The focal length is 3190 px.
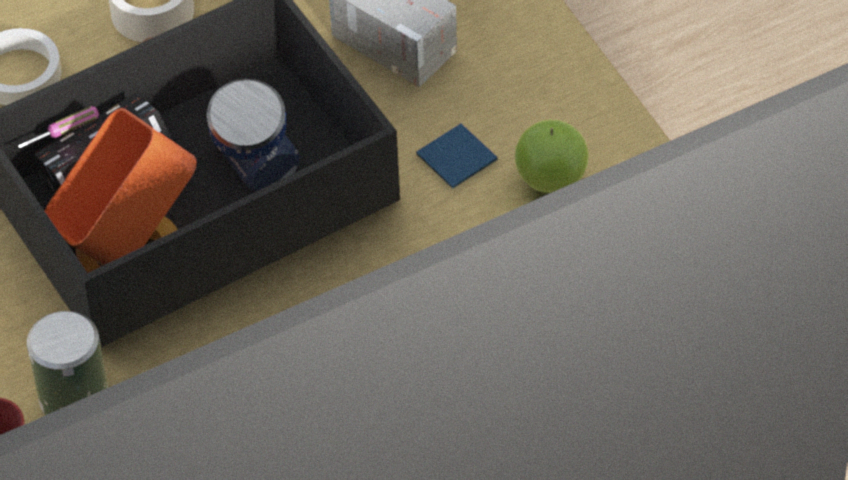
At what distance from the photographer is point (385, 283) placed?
2821mm

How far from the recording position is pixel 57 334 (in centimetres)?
328.9

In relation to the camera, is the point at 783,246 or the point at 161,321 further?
the point at 161,321

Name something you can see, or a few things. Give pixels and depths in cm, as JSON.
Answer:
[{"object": "can", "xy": [65, 359], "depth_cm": 326.9}, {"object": "bin", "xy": [120, 188], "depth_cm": 335.1}]

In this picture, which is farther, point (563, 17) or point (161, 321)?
point (563, 17)

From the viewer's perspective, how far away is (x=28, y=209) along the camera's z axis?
3404 millimetres

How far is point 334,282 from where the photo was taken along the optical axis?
345.9cm

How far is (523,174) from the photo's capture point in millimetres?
3496

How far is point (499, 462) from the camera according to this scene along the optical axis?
10.281 feet

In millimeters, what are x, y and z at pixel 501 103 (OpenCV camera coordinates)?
(88, -154, 3608)

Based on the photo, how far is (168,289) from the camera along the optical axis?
3.407m

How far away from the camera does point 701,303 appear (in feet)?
10.188

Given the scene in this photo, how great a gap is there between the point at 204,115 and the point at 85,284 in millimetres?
356

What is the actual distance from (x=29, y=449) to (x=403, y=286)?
36.3cm

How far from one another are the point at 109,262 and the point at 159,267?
2.16 inches

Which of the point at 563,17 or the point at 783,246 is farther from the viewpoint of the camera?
the point at 563,17

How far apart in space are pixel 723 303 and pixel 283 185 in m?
0.529

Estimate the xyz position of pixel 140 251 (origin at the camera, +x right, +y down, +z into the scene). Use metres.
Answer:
(-0.297, 0.012, 3.340)
